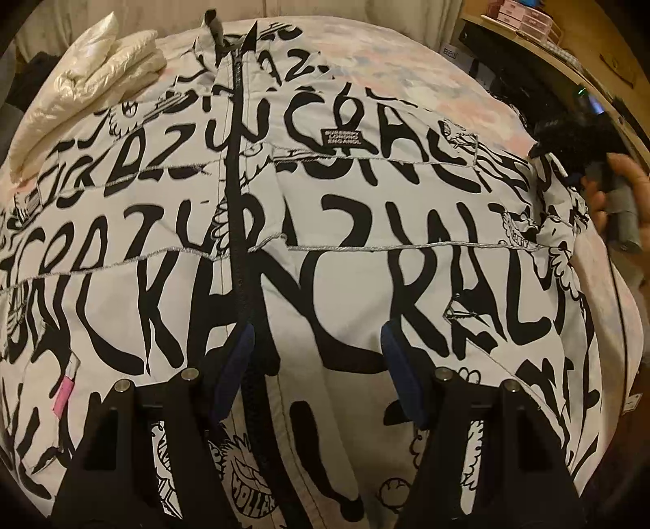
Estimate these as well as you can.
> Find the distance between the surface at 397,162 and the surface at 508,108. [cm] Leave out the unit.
58.8
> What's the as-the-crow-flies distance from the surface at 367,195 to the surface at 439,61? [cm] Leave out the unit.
79.3
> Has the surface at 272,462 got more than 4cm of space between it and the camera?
Yep
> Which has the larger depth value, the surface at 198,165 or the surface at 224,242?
surface at 198,165
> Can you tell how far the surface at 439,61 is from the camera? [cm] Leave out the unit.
57.5
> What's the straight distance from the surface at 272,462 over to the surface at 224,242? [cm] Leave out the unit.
16.1
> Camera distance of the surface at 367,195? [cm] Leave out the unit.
22.4
